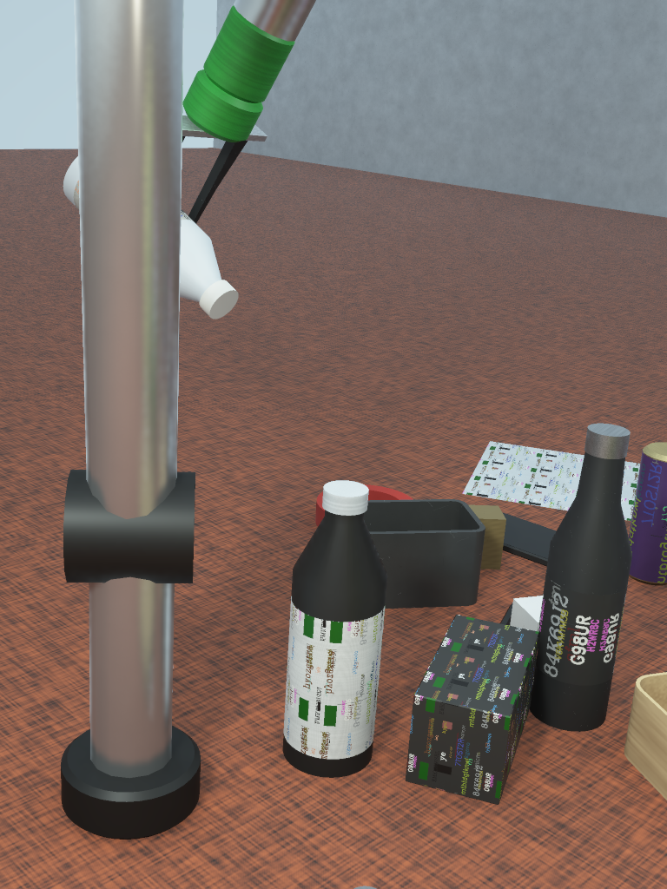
Could you estimate how far the spot at column 451, row 564 is from the camera? Give it in metres. Roughly is fine. -> 1.01
What's the distance to the box seen at column 472, row 708 from the camera position? Give it in metres. Roughly is fine. -> 0.74
Checking: how far is the bottle seen at column 335, row 641 from my camera right now? Give it in metres. Roughly is fine. -> 0.74
closest to cam between the bin seen at column 427, row 554 and the spot at column 621, row 39? -> bin seen at column 427, row 554
Distance of the spot at column 621, row 39 relative to the bottle seen at column 335, row 641? Give it in metres. Roughly is fine. -> 3.91
